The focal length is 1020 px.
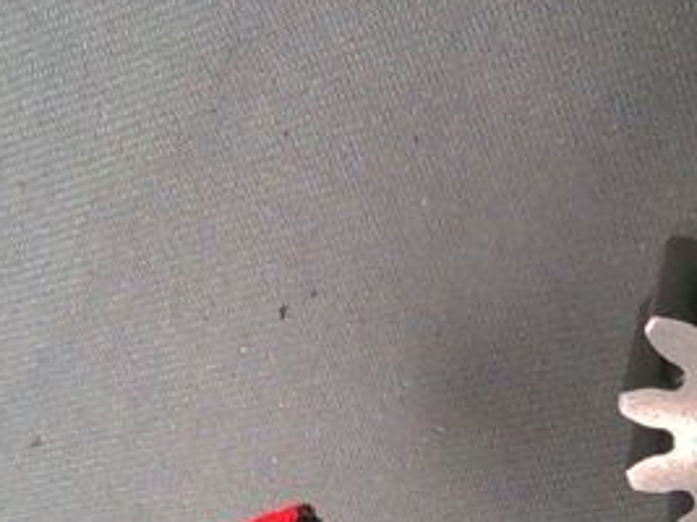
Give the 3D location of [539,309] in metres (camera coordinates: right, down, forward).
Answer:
(0.023, 0.006, 0.120)

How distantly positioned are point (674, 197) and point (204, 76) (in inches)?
2.24

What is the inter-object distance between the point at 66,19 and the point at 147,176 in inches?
0.81

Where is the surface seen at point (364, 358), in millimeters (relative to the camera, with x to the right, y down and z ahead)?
(2, 13, 130)

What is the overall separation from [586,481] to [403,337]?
3.0 centimetres

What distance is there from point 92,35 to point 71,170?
18 millimetres

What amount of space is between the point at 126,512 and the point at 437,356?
0.183 ft

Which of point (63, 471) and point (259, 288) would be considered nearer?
point (259, 288)

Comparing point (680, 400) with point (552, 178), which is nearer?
point (680, 400)

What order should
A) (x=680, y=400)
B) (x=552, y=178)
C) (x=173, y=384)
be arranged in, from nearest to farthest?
(x=680, y=400) < (x=552, y=178) < (x=173, y=384)

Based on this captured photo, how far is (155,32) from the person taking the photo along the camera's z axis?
0.126 m

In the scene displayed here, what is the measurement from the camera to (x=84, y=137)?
0.134 meters

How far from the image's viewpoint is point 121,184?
0.134 metres

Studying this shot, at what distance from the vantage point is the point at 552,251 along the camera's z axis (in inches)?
4.62

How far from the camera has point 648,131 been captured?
0.358 feet

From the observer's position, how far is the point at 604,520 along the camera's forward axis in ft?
0.414

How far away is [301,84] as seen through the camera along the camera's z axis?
0.399 ft

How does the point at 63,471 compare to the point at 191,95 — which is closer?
the point at 191,95

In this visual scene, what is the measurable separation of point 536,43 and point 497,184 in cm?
1.7

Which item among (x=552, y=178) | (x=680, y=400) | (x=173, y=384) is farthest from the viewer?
(x=173, y=384)

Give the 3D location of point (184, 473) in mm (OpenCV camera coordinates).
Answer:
(-23, 30, 146)

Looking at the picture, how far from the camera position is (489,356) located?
0.408 ft

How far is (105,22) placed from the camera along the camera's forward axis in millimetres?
128
